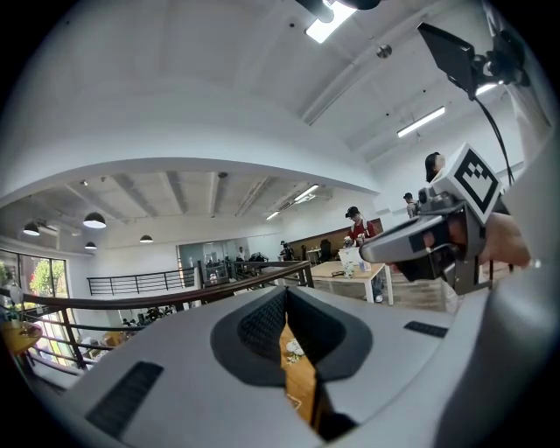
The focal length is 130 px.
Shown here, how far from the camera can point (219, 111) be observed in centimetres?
131.0

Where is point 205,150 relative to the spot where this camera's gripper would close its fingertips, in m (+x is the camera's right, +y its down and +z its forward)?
(-0.776, -0.788, 1.003)

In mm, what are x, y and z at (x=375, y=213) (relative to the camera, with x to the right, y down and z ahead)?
(2988, -307, 3719)

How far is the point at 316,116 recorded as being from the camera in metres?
2.053

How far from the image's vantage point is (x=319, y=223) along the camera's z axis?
18.038 feet

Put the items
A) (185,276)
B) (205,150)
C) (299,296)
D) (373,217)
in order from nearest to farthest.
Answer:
(299,296) → (205,150) → (373,217) → (185,276)

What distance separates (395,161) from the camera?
298.9 cm

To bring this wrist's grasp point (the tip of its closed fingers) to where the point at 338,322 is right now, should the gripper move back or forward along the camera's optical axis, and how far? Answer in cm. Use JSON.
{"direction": "back", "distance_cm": 5.3}

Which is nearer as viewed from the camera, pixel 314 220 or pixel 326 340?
pixel 326 340

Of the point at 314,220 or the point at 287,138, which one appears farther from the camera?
the point at 314,220

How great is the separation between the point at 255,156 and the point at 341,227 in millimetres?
4318

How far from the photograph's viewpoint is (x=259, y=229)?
19.127 ft

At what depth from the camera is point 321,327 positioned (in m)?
0.067

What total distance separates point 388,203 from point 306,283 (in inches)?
147.52

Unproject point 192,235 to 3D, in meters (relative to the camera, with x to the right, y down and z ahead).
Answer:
(-3.755, 0.513, 4.889)

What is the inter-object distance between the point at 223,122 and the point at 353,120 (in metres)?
2.699

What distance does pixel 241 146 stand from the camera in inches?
52.89

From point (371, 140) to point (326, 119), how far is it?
147.1 cm

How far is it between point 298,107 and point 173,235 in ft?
19.515

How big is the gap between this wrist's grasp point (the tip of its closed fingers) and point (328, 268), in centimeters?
204.1

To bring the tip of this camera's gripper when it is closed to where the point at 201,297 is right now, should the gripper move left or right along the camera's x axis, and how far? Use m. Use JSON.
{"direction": "left", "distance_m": 0.623}

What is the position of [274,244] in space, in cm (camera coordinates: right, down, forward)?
(-34.8, 92.5, 574.7)

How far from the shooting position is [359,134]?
2.702m

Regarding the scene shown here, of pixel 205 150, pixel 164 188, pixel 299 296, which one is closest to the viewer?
pixel 299 296

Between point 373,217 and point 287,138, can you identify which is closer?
point 287,138

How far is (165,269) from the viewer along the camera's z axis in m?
4.064

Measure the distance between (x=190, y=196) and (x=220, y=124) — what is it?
3728mm
